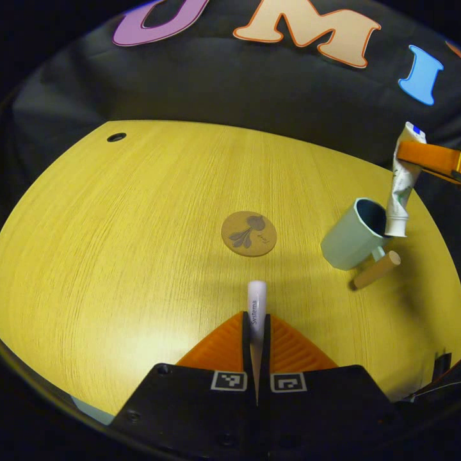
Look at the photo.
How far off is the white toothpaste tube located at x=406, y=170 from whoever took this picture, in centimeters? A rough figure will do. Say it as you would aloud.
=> Nineteen centimetres
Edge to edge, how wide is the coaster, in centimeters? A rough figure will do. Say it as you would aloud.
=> Eight centimetres
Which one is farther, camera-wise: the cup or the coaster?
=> The coaster
